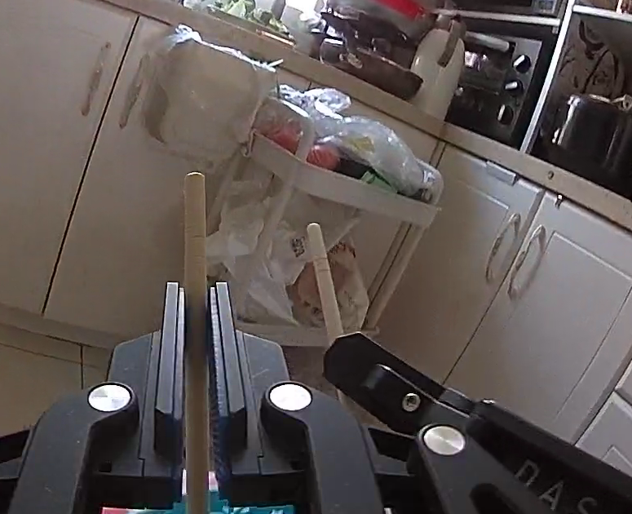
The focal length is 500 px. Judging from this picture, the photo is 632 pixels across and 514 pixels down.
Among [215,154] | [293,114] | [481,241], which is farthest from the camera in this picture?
[481,241]

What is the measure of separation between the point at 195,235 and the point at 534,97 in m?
1.225

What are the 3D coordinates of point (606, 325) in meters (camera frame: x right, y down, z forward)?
(0.497, 0.133, 0.742)

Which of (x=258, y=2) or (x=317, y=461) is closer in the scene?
(x=317, y=461)

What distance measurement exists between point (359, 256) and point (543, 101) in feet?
1.948

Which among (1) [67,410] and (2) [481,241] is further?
(2) [481,241]

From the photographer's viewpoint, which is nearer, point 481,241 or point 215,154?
point 215,154

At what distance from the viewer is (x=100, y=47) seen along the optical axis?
77.8cm

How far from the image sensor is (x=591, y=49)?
1159 millimetres

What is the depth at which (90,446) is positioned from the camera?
6.8 centimetres

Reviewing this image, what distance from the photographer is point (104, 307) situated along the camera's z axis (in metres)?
1.021

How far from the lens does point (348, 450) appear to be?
0.075m

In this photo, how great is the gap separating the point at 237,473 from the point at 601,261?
2.847 feet

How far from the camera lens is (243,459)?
0.074 m

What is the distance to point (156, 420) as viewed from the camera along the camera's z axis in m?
0.080

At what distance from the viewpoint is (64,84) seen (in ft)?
2.557

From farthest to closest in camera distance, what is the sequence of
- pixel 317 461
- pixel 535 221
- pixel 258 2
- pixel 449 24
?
pixel 258 2, pixel 449 24, pixel 535 221, pixel 317 461

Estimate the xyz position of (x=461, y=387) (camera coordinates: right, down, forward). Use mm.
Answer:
(306, 268, 978)

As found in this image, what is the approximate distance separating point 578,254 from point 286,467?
34.78 inches

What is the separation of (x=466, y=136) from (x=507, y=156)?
0.140 metres

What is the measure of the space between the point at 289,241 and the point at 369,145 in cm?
20.5

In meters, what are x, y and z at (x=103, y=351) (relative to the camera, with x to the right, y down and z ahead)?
(-0.489, 0.237, 1.102)

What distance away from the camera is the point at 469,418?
0.361 feet
